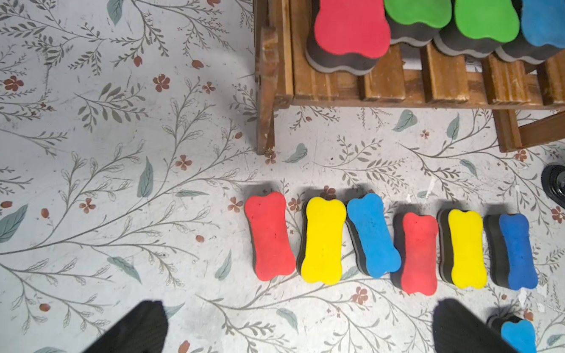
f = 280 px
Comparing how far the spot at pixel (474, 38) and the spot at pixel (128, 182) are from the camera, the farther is the spot at pixel (128, 182).
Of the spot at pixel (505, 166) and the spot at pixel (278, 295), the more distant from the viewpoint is the spot at pixel (505, 166).
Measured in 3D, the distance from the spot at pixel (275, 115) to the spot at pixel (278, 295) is 16 cm.
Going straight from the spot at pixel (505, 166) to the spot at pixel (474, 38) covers 25 cm.
